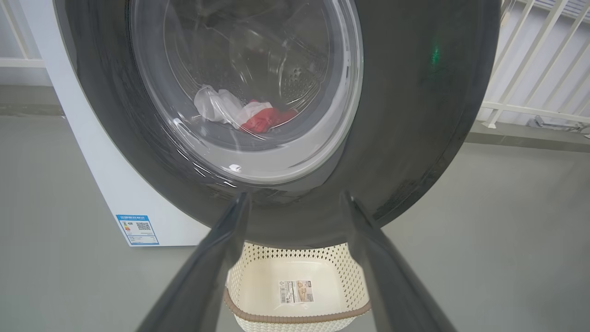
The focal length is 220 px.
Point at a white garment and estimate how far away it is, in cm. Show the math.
Position in the image: (220, 109)
Endpoints: (194, 98), (253, 116)
Span in pixels = √((253 - 194)² + (116 - 98)²) = 62 px
Actual span ≈ 12.0 cm
Depth = focal length × actual span / span in pixels = 220 × 12.0 / 62 = 42.6 cm
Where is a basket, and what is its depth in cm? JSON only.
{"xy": [277, 277], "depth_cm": 56.8}
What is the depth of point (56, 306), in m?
0.449
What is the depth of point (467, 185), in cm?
103.3
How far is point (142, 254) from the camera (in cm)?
57.6
